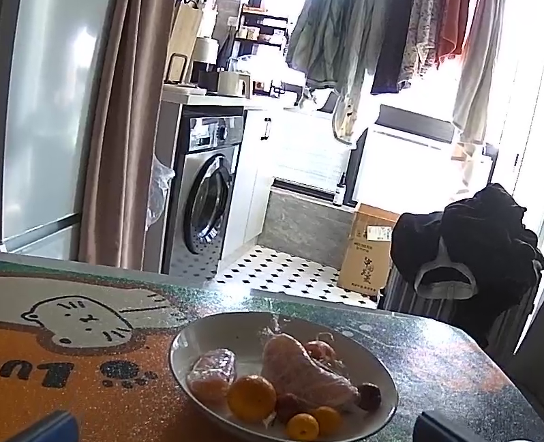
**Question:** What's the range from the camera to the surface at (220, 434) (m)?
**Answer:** The depth is 0.38 m.

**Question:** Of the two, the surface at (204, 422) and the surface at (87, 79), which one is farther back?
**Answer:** That would be the surface at (87, 79).

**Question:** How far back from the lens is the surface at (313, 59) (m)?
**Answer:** About 2.22 m from the camera.

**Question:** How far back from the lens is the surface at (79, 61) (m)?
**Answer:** Roughly 1.15 m from the viewpoint.

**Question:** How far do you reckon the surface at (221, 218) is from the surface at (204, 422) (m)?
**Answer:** 1.93 m or so.

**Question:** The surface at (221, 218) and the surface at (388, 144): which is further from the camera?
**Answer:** The more distant is the surface at (388, 144).

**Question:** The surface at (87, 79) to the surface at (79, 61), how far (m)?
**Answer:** It comes to 0.07 m.

